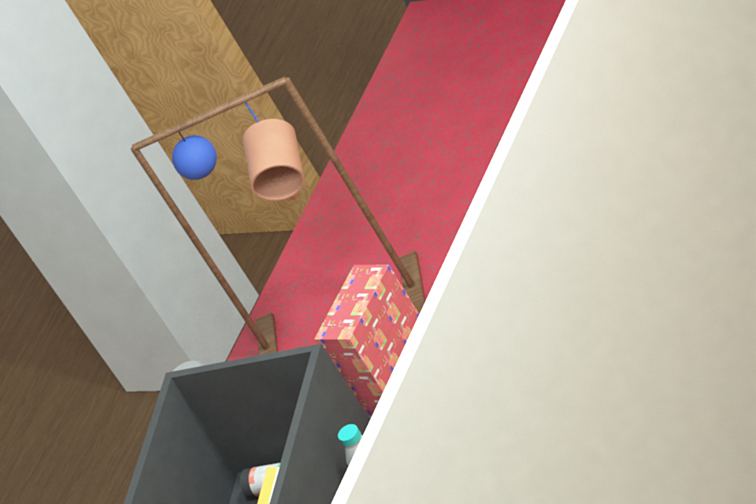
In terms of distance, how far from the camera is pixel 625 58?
14.559 ft

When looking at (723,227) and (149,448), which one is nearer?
(149,448)

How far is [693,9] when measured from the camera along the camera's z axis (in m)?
4.628

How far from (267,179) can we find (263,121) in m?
0.088

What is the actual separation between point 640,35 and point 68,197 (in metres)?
1.439

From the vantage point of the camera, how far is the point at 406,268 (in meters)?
4.666

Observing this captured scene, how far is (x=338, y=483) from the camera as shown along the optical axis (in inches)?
167.40

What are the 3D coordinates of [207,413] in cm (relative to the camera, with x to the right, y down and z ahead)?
(-25.3, 24.0, 442.3)

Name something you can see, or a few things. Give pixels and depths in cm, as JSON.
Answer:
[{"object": "ball", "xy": [194, 157], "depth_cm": 440.7}]

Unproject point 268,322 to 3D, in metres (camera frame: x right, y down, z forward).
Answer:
(-0.173, 0.112, 4.723)

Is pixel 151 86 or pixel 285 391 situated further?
pixel 151 86

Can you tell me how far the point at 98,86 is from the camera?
18.290 ft

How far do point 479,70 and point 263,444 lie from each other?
86.3 centimetres

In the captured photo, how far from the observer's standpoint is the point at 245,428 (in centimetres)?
443.0

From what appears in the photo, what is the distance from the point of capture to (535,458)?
13.680ft

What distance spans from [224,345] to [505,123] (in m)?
1.214

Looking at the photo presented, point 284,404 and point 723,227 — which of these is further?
point 723,227

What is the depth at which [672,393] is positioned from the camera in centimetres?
451.7
